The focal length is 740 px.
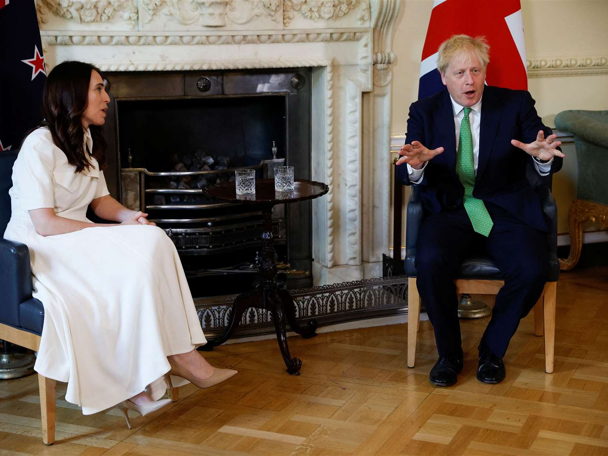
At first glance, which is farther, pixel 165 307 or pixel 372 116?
pixel 372 116

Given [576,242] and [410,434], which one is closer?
[410,434]

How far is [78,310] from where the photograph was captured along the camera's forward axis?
2.21 metres

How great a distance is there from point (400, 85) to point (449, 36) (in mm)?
449

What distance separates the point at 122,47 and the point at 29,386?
1516 millimetres

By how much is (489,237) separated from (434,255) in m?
0.27

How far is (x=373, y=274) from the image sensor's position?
3.92 m

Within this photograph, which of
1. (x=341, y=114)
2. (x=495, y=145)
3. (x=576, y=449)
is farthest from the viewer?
(x=341, y=114)

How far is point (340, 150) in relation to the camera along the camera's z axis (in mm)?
3729

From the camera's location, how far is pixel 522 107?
2829mm

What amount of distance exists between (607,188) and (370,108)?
1.33 m

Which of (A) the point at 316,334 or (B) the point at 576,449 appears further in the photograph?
(A) the point at 316,334

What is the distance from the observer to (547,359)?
2776mm

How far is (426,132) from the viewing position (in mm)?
2826

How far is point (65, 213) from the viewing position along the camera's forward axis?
2.47 m

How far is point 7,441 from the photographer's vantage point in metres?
2.31

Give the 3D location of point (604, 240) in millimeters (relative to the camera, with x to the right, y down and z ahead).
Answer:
(1763, 76, 4364)

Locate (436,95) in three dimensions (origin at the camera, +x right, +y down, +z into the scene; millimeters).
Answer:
(515, -517, 2893)

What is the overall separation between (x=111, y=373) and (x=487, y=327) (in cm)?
149

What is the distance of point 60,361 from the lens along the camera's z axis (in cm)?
220

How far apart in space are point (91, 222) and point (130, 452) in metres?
0.79

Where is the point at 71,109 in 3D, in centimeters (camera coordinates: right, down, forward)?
(-76, -39, 244)

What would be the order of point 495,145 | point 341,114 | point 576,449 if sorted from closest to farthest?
point 576,449 < point 495,145 < point 341,114
